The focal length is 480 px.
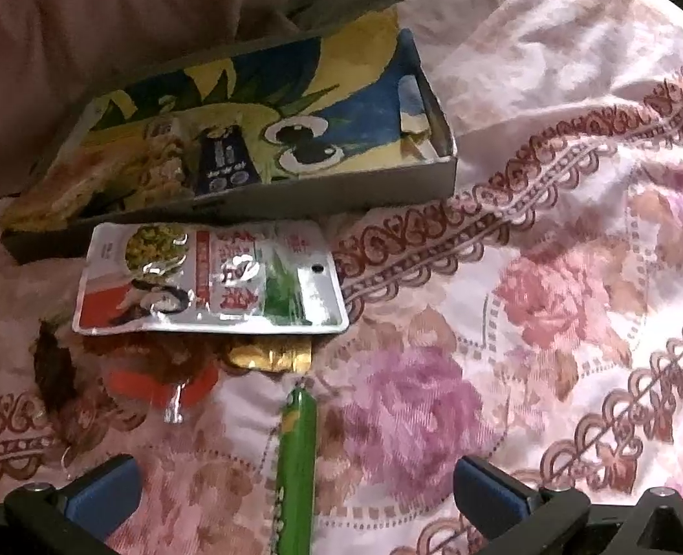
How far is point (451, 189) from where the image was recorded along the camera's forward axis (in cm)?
32.1

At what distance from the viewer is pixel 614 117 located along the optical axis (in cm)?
35.6

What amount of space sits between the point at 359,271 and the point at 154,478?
0.175 metres

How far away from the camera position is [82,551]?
5.8cm

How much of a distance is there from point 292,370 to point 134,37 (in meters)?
0.427

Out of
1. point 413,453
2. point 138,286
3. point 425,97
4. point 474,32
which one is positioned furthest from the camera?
point 474,32

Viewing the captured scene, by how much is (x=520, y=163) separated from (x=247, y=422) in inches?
10.79

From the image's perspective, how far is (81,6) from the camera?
38.6 centimetres

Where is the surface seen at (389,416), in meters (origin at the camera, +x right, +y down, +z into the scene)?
(0.025, 0.068, 0.234)

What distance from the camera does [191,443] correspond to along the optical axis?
23.1cm

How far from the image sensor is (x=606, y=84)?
39.0 cm

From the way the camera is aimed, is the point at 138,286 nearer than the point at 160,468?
No

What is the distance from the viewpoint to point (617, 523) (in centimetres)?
7.4

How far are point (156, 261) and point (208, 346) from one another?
65 mm

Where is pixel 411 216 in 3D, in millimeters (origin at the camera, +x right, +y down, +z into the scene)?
(47, -42, 325)

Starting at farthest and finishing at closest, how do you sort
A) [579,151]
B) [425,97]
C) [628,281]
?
[425,97]
[579,151]
[628,281]

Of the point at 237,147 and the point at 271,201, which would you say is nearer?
the point at 271,201

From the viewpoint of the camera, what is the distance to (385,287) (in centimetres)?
29.9

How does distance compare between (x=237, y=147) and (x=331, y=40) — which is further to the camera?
(x=331, y=40)

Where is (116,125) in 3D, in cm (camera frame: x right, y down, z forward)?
(-23.9, -17.3, 47.0)

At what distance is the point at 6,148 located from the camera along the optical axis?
0.424m

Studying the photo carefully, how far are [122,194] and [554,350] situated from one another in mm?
310

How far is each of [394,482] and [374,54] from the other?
1.308 ft
